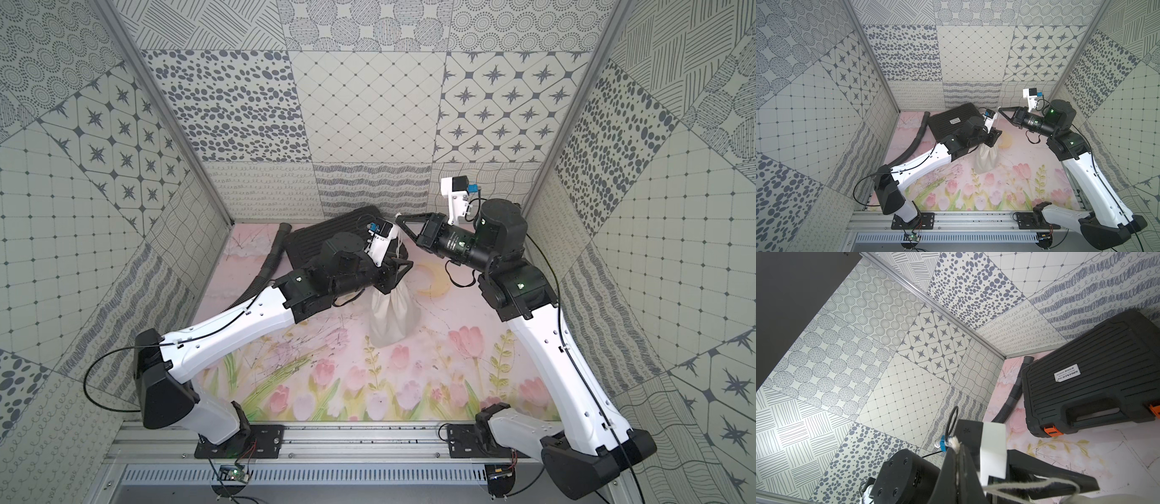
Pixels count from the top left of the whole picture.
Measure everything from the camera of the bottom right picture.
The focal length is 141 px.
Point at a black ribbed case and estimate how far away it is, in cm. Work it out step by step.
Location: (1095, 382)
Edges: (1085, 332), (1100, 425)
Size in pixels = √((1100 - 1085)² + (425 - 332)²) = 94 px
Actual size ≈ 28.0 cm
Depth = focal length · actual size / size in pixels = 141 · 28.0 / 94 = 42.0 cm
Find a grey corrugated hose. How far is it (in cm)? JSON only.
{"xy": [1012, 402], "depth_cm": 66.9}
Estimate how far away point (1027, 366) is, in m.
0.62
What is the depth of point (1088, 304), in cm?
45.0
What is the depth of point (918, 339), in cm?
77.5
